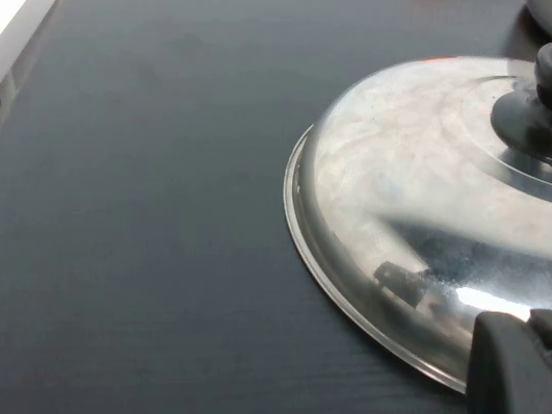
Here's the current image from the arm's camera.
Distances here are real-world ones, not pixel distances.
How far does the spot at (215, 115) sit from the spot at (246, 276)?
0.11 m
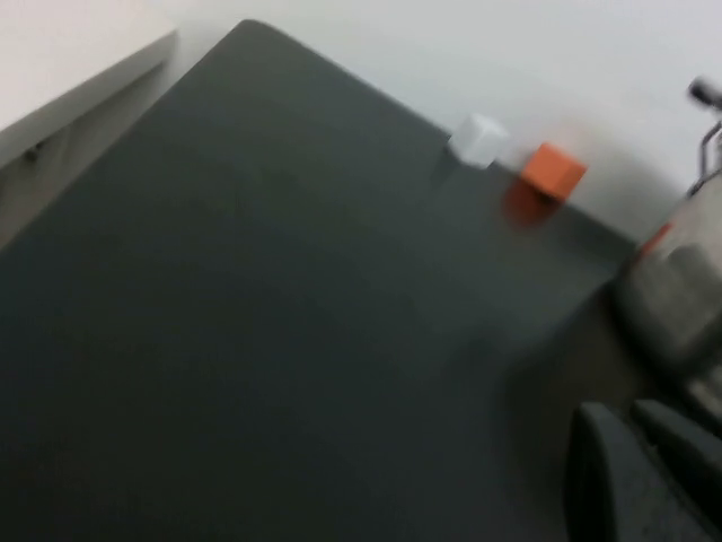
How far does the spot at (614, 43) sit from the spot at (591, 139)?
0.08 m
